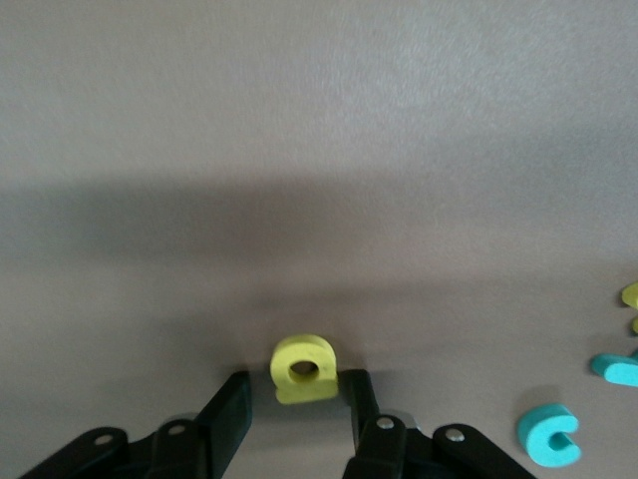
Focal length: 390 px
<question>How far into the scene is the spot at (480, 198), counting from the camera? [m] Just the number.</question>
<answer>0.137</answer>
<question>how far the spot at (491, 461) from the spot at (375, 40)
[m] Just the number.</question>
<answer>0.126</answer>
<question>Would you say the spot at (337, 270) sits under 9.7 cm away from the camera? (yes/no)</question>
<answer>no</answer>
